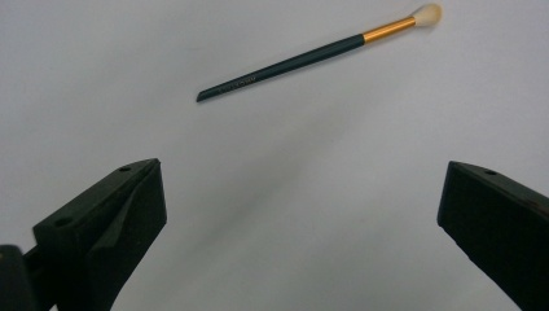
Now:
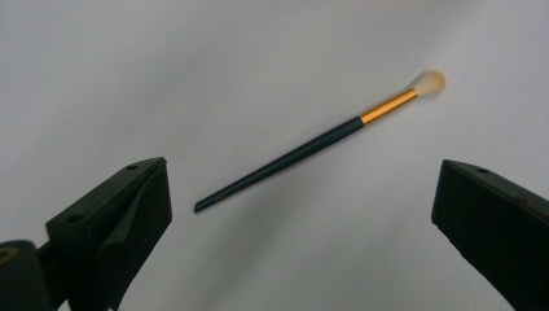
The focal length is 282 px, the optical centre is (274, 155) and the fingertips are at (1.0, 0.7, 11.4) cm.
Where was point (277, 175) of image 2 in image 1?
[280, 78]
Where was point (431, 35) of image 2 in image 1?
out of view
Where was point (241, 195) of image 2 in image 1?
[243, 92]
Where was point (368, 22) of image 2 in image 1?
out of view
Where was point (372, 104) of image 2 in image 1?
[374, 26]
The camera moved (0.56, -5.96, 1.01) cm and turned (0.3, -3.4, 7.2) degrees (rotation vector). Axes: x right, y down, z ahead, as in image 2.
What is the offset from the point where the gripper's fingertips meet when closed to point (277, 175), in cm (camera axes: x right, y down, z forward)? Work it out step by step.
In image 1: (280, 78)
Lens distortion: small
Without the rotation = (280, 78) rotated by (-0.3, 3.4, -7.2) degrees = (287, 78)
Disparity in y = 78 − 175 = -97 px
Pixels from centre = 78 − 155 = -77 px
Depth = (focal length × move down − pixels from centre × move ahead) ÷ disparity = (282 × (-5.96) − (-77) × 1.01) ÷ (-97) = (-1680.72 − (-77.77)) ÷ (-97) = -1602.95 ÷ (-97) = 16.5 cm
Right of the camera = (x − centre x) × depth ÷ focal length = (277 − 274) × 16.5 ÷ 282 = 0.2 cm
Down from the camera = (y − centre y) × depth ÷ focal length = (175 − 155) × 16.5 ÷ 282 = 1.2 cm
Offset = (right, down, depth) − fingertips = (0.2, 1.2, 16.5) − (1.0, 0.7, 11.4) = (-0.8, 0.5, 5.1) cm
Between the fingers? no
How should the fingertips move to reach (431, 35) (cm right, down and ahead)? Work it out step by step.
In image 1: out of view, so can't triangulate
Estimated depth ≈ 16.6 cm
Right of the camera = (x − centre x) × depth ÷ focal length = (431 − 274) × 16.6 ÷ 282 = 9.2 cm
Down from the camera = (y − centre y) × depth ÷ focal length = (35 − 155) × 16.6 ÷ 282 = -7.1 cm
Offset = (right, down, depth) − fingertips = (9.2, -7.1, 16.6) − (1.0, 0.7, 11.4) = (8.2, -7.8, 5.2) cm
Between the fingers? no
